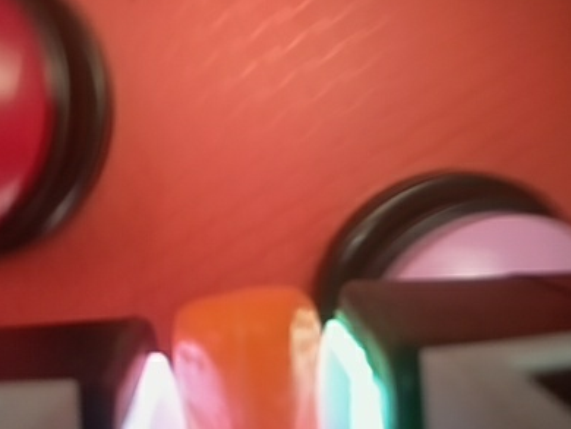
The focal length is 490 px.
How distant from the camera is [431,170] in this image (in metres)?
0.151

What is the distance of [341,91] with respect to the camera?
14.3 cm

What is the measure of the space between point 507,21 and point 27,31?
0.450 ft

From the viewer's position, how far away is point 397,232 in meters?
0.132

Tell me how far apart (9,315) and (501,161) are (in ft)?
0.519

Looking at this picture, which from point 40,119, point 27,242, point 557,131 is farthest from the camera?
point 557,131

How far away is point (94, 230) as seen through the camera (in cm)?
13.8

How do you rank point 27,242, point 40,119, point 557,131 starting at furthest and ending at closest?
1. point 557,131
2. point 27,242
3. point 40,119

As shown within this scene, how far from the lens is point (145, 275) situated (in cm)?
14.3

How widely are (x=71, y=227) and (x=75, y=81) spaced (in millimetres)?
44

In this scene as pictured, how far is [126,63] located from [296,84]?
50 millimetres

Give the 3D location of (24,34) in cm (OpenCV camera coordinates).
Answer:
(-6.0, -4.1, 10.3)

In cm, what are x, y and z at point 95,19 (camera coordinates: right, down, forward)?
(-5.4, -5.5, 13.0)

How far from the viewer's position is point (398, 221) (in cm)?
13.4

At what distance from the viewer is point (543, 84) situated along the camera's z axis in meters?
0.152

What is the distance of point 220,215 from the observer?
0.144 m

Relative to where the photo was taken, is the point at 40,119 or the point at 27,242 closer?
the point at 40,119

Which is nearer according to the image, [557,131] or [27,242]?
[27,242]

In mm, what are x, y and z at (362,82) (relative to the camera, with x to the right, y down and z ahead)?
(23, -39, 144)

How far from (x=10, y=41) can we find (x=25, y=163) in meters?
0.028

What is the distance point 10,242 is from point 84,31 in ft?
0.197

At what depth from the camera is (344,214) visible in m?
0.149
